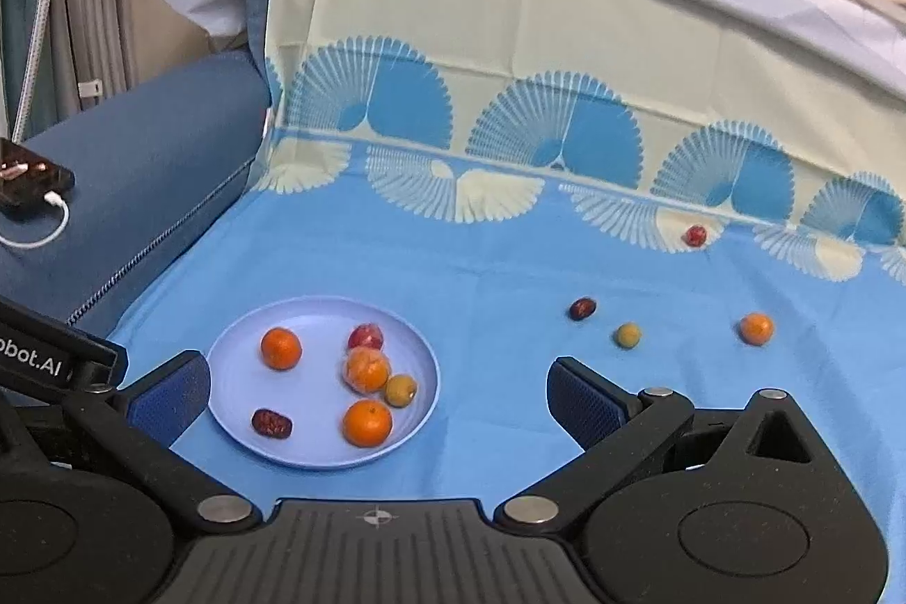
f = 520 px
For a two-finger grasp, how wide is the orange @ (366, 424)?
3.8 cm

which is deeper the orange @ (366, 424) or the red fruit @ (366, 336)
the red fruit

